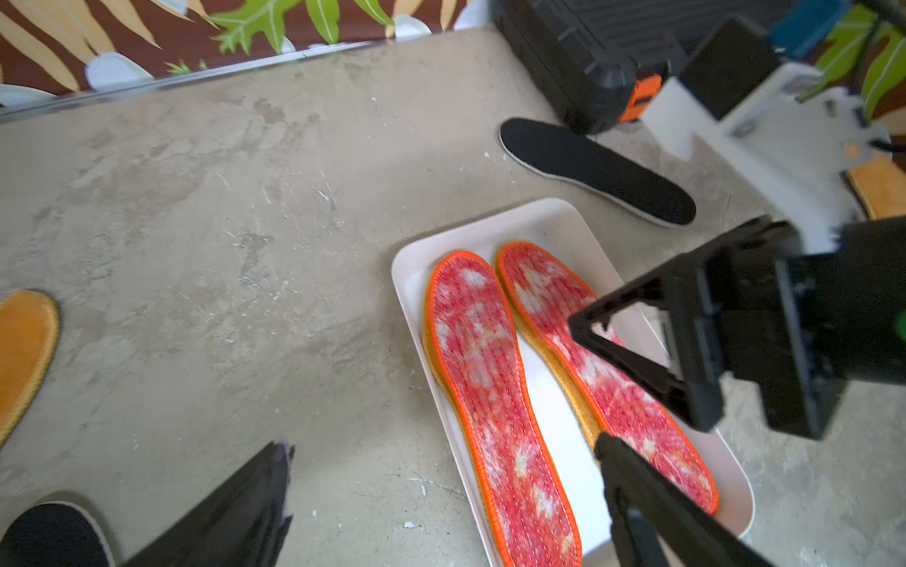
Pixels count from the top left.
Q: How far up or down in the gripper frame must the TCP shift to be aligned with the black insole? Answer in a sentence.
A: Aligning the fingers with the black insole, as seen in the wrist camera, takes a vertical move of 2.6 cm up.
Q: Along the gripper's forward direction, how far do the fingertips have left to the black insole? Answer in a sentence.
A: Projected onto the approach axis, the distance from the fingertips to the black insole comes to 32.9 cm.
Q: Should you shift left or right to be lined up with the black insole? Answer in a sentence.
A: The lateral correction needed for the black insole is to the right.
